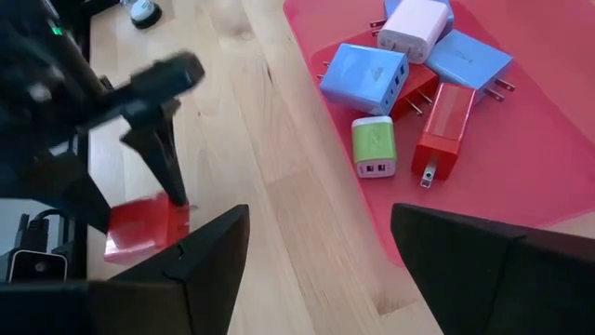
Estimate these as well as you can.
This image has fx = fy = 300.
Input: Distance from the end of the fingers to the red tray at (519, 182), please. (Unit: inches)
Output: 7in.
